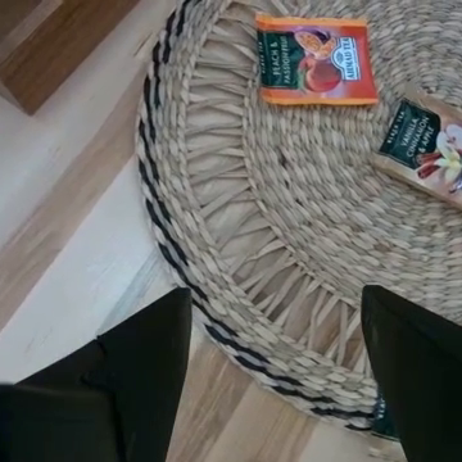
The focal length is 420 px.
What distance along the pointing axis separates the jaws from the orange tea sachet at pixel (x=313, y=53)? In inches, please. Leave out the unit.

7.6

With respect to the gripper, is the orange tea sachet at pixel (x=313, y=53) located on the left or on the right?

right

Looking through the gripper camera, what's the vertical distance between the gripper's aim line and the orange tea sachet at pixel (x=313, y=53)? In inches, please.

2.9 up

